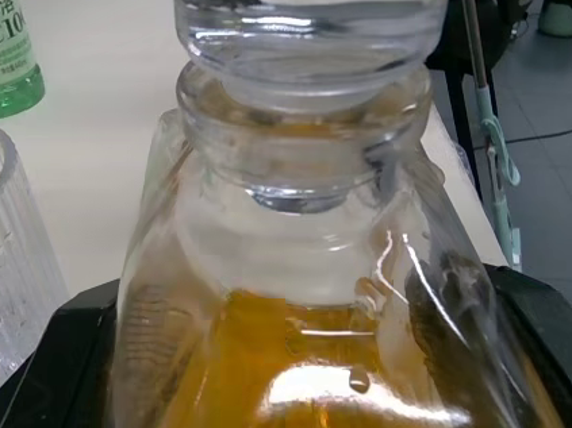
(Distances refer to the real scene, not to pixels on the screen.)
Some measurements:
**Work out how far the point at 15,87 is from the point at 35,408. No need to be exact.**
The point at 35,408 lies at a distance from the point at 15,87 of about 33 cm.

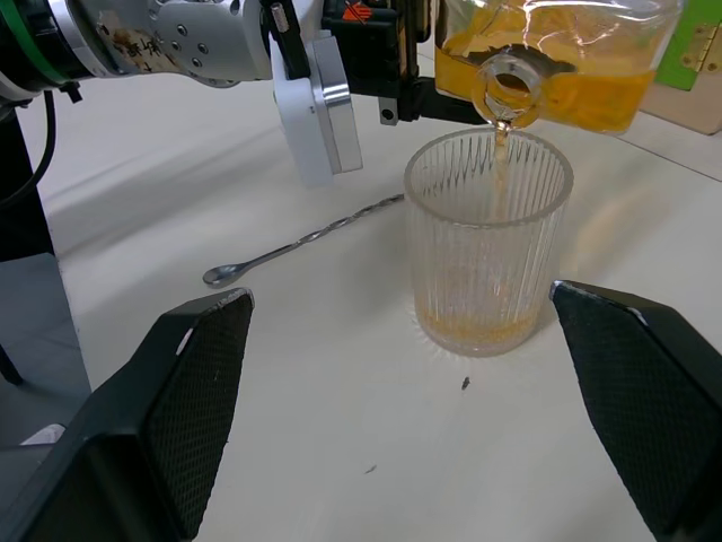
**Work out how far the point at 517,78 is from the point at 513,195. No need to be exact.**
The point at 513,195 lies at a distance from the point at 517,78 of about 6 cm.

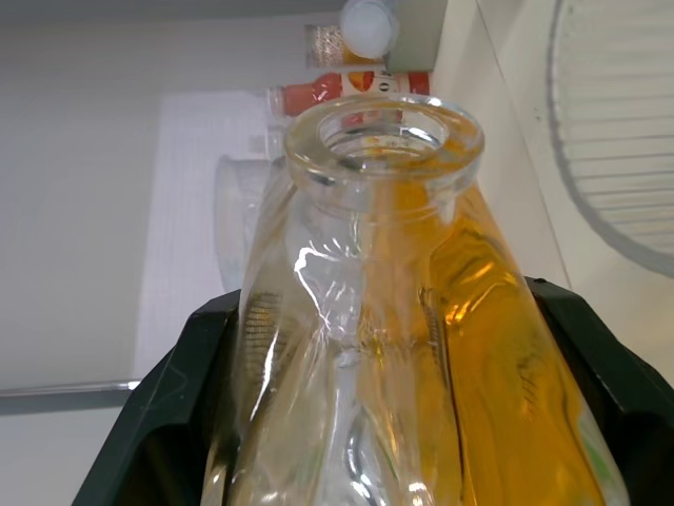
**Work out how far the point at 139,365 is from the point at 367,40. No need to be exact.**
The point at 367,40 lies at a distance from the point at 139,365 of about 46 cm.

